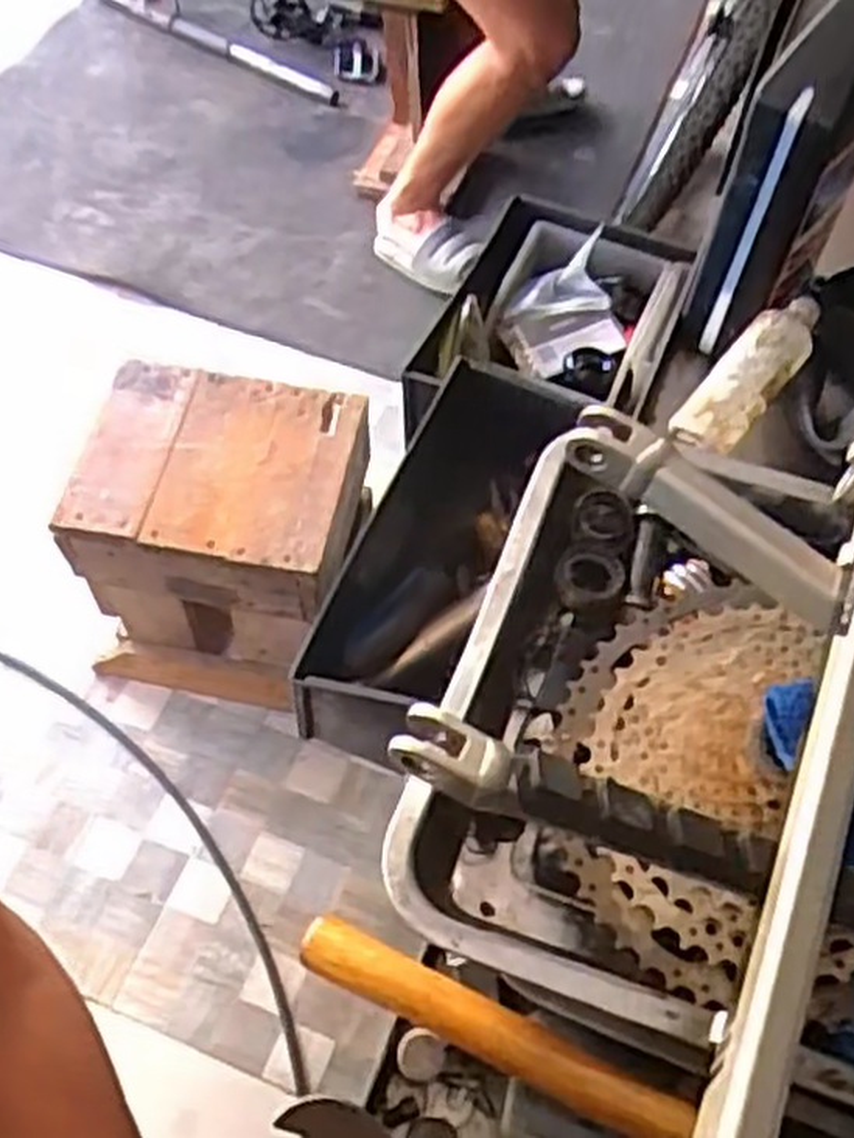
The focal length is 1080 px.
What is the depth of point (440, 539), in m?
0.789
